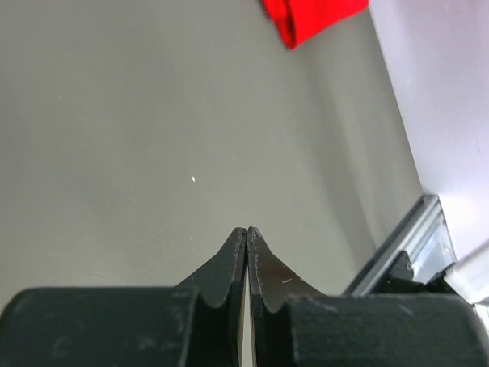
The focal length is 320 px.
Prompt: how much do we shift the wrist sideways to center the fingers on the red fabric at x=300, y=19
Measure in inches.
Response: Right by 3.0 inches.

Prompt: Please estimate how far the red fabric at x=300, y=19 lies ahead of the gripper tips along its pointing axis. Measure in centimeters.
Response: 40.8 centimeters.

